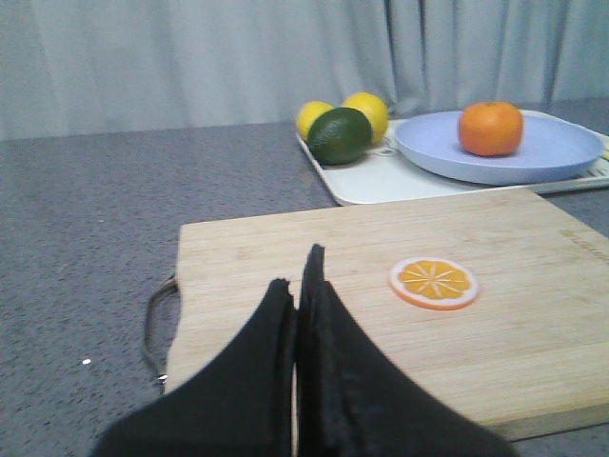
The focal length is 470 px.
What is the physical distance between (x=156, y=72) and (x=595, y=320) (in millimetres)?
632

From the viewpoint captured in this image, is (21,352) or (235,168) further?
(235,168)

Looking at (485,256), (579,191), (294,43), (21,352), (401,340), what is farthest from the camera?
(294,43)

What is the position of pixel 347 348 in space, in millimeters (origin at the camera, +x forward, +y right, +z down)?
(85, 8, 26)

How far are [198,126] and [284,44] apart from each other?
18.4 centimetres

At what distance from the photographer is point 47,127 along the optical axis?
0.70m

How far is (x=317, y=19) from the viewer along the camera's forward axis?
0.70 meters

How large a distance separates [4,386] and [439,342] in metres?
0.24

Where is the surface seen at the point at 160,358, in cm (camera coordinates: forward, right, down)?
(27.7, -8.6, 8.9)

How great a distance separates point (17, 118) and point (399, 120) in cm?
56.4

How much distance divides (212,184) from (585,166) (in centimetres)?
39.2

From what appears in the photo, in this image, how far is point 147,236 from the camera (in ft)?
1.38

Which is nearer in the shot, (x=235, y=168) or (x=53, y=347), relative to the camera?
(x=53, y=347)

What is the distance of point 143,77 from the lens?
0.69m

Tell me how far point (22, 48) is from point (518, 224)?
0.66 metres

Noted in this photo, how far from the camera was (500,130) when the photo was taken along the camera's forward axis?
52.7cm

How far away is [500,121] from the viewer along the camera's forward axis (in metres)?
0.53

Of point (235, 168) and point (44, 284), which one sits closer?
point (44, 284)

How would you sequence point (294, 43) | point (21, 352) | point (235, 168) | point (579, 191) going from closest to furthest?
point (21, 352) → point (579, 191) → point (235, 168) → point (294, 43)

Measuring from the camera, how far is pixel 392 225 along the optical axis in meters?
0.39

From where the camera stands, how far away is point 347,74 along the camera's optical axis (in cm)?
75.3

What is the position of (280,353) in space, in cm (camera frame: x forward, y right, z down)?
(8.6, -0.5, 2.7)

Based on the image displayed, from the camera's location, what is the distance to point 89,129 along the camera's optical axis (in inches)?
28.01
